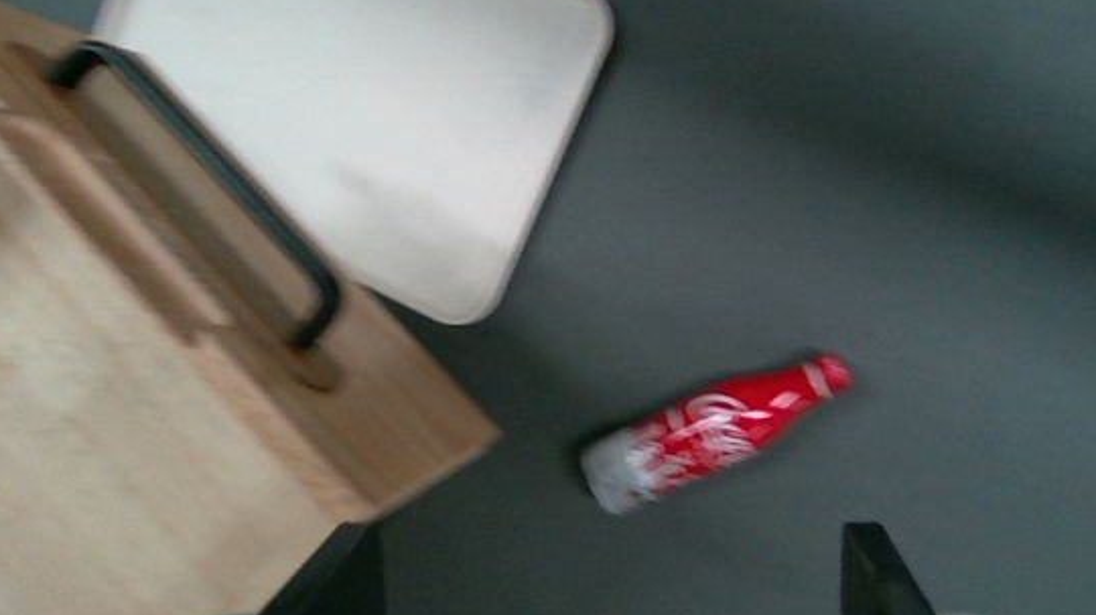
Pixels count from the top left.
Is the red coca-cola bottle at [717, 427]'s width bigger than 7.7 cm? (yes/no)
no

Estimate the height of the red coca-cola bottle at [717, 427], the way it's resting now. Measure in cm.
4.5 cm

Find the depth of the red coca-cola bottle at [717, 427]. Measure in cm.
53.2 cm

